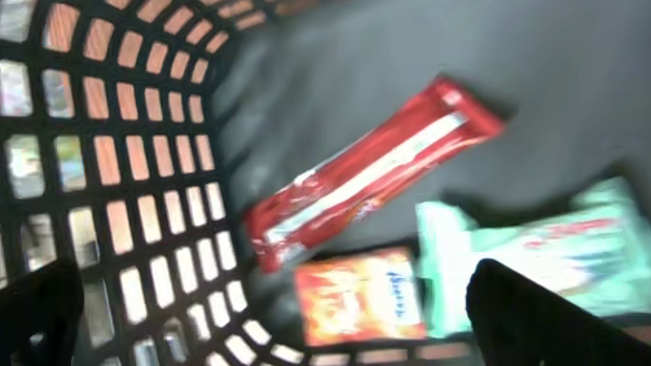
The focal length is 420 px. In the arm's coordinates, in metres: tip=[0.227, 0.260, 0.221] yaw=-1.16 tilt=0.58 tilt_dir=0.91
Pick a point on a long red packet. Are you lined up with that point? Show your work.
Long red packet: pixel (366, 171)
Where the gripper would land: (356, 201)
Gap right in the picture ≈ 0.007 m
Gap up in the picture ≈ 0.020 m
Picture right, in the arm's axes = (cos(yaw), sin(yaw)) = (cos(-1.16), sin(-1.16)) = (0.399, -0.917)
Picture up, in the arm's axes = (-sin(yaw), cos(yaw)) = (0.917, 0.399)
Move = gap right × picture right + gap up × picture up = 0.007 × (0.399, -0.917) + 0.020 × (0.917, 0.399) = (0.021, 0.002) m
New position = tip + move = (0.227, 0.260) + (0.021, 0.002) = (0.248, 0.262) m
Length of the move = √(0.021² + 0.002²) = 0.021 m
Lined up (within 0.02 m)? 0.021 ≥ 0.02, so no
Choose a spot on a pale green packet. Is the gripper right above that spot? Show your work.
Pale green packet: pixel (541, 250)
Where the gripper would land: (356, 201)
Gap right in the picture ≈ 0.099 m
Gap up in the picture ≈ -0.020 m
Picture right, in the arm's axes = (cos(yaw), sin(yaw)) = (cos(-1.16), sin(-1.16)) = (0.399, -0.917)
Picture up, in the arm's axes = (-sin(yaw), cos(yaw)) = (0.917, 0.399)
Move = gap right × picture right + gap up × picture up = 0.099 × (0.399, -0.917) + (-0.020) × (0.917, 0.399) = (0.021, -0.099) m
New position = tip + move = (0.227, 0.260) + (0.021, -0.099) = (0.248, 0.161) m
Length of the move = √(0.021² + (-0.099)²) = 0.101 m
Lined up (within 0.02 m)? 0.101 ≥ 0.02, so no
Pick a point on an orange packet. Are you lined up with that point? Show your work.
Orange packet: pixel (359, 296)
Where the gripper would land: (356, 201)
Gap right in the picture ≈ 0.002 m
Gap up in the picture ≈ -0.058 m
Picture right, in the arm's axes = (cos(yaw), sin(yaw)) = (cos(-1.16), sin(-1.16)) = (0.399, -0.917)
Picture up, in the arm's axes = (-sin(yaw), cos(yaw)) = (0.917, 0.399)
Move = gap right × picture right + gap up × picture up = 0.002 × (0.399, -0.917) + (-0.058) × (0.917, 0.399) = (-0.052, -0.025) m
New position = tip + move = (0.227, 0.260) + (-0.052, -0.025) = (0.175, 0.235) m
Length of the move = √((-0.052)² + (-0.025)²) = 0.058 m
Lined up (within 0.02 m)? 0.058 ≥ 0.02, so no
